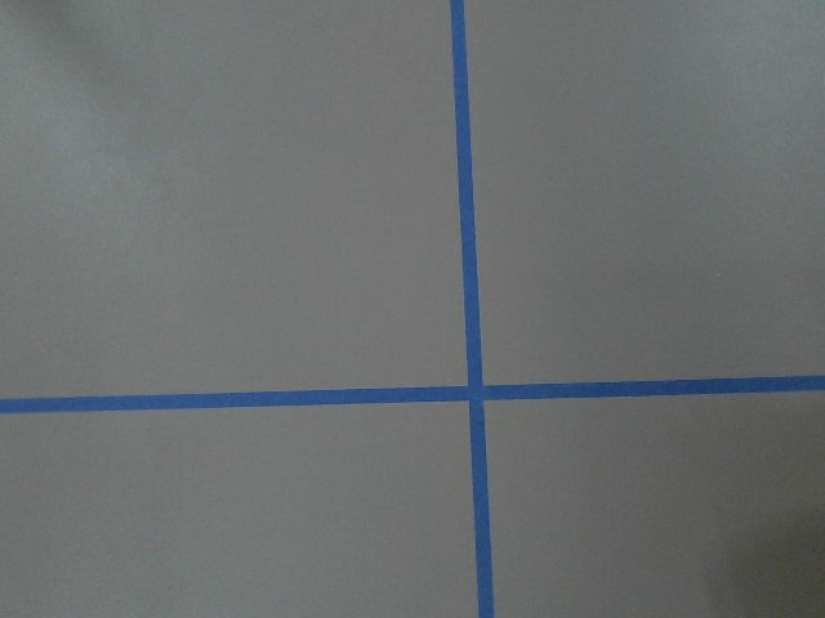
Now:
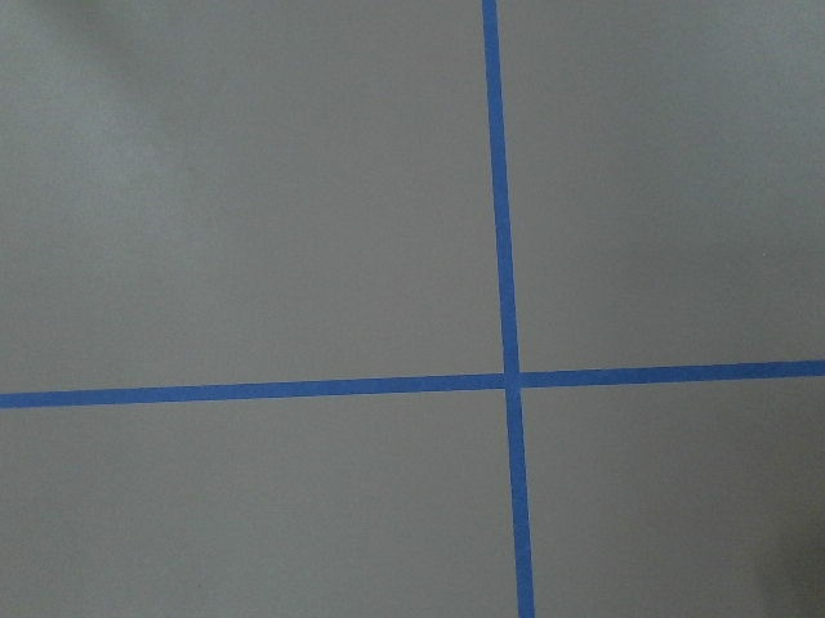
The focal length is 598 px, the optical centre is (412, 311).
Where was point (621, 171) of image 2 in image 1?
[584, 191]
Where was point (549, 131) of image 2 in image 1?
[515, 151]
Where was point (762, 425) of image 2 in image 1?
[712, 437]
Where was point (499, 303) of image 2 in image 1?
[464, 317]
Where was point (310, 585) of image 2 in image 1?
[277, 590]
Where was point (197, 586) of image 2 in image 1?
[168, 591]
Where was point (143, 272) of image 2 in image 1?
[115, 283]
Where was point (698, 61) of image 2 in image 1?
[659, 84]
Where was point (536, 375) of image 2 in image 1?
[499, 388]
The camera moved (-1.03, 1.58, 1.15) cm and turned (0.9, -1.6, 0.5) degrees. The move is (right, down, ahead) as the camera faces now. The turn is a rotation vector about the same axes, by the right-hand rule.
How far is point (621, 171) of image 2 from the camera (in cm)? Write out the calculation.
Same point in image 1: (584, 191)
Lens distortion: small
Corrected for the turn = (584, 191) rotated by (-0.9, 1.6, -0.5) degrees = (601, 198)
Disparity in y = 198 - 171 = 27 px
Pixels from centre = 198 - 311 = -113 px
Depth = (focal length * move down - pixels from centre * move ahead) / disparity = (598 * 1.58 - (-113) * 1.15) / 27 = (944.84 - (-129.95)) / 27 = 1074.79 / 27 = 39.8 cm
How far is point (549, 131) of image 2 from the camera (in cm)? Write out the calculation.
Same point in image 1: (515, 151)
Lens distortion: small
Corrected for the turn = (515, 151) rotated by (-0.9, 1.6, -0.5) degrees = (530, 159)
Disparity in y = 159 - 131 = 28 px
Pixels from centre = 159 - 311 = -152 px
Depth = (focal length * move down - pixels from centre * move ahead) / disparity = (598 * 1.58 - (-152) * 1.15) / 28 = (944.84 - (-174.8)) / 28 = 1119.64 / 28 = 40.0 cm
